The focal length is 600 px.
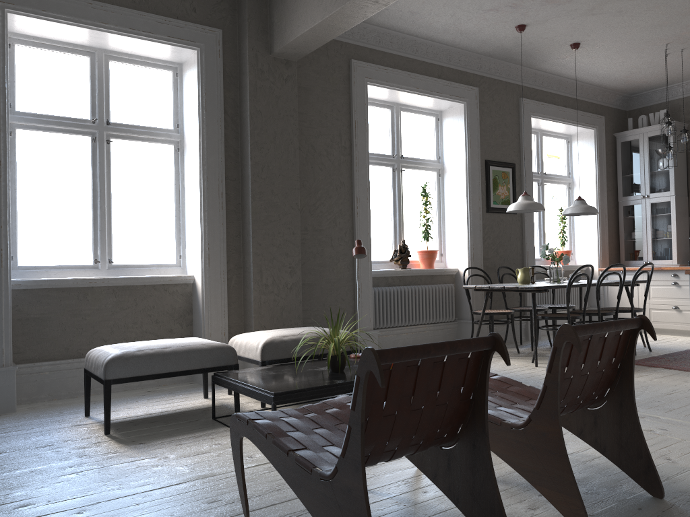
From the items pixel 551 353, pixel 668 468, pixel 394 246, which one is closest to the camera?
pixel 551 353

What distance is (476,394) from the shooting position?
6.37 feet

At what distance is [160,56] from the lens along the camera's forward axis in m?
5.07

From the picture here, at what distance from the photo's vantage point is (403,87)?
6.21m

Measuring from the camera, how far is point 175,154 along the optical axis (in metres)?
5.21

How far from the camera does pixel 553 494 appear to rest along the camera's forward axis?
2.14 m

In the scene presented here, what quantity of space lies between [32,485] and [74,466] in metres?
0.26

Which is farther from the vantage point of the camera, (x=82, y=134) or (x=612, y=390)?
(x=82, y=134)

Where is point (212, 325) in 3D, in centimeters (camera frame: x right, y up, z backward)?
(-131, -55, -493)

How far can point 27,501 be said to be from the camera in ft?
8.02

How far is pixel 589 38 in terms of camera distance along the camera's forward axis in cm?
631

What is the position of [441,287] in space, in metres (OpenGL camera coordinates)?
(0.79, -0.33, -6.67)

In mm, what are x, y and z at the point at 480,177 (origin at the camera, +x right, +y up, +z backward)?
(1252, 930, -6836)

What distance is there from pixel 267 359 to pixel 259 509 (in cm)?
177

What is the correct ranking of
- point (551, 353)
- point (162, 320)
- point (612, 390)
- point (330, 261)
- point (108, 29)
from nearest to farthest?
point (551, 353) → point (612, 390) → point (108, 29) → point (162, 320) → point (330, 261)

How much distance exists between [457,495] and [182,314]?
140 inches

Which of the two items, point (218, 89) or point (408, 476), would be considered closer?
point (408, 476)

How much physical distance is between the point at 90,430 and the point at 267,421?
6.25 feet

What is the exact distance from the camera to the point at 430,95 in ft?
21.1

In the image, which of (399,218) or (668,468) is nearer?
(668,468)

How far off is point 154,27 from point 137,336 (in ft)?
8.09

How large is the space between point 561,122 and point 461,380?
6670 mm

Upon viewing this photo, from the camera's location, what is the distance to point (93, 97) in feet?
15.9
